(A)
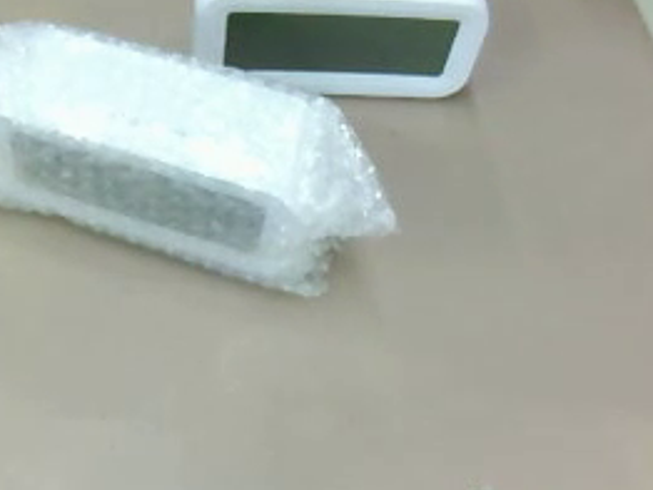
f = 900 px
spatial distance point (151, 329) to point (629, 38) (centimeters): 33.0
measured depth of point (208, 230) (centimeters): 35.8
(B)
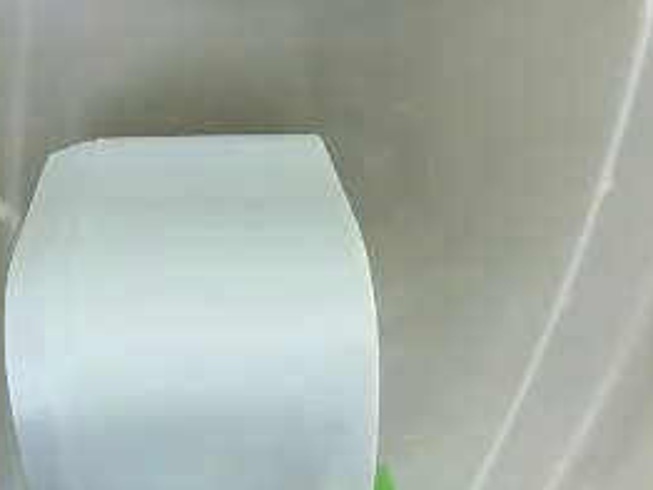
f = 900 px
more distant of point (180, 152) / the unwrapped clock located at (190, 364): point (180, 152)
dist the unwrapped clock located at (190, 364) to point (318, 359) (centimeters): 1.4
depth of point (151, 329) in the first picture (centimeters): 37.5
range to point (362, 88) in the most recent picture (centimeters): 16.6
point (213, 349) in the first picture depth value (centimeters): 37.6
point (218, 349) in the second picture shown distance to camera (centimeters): 9.9
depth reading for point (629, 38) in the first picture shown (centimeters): 51.0
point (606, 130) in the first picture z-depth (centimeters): 47.1
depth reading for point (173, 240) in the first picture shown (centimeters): 37.4
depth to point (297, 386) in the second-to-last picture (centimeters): 37.4
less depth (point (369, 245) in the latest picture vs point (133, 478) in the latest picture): point (133, 478) in the latest picture
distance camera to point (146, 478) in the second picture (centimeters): 10.3
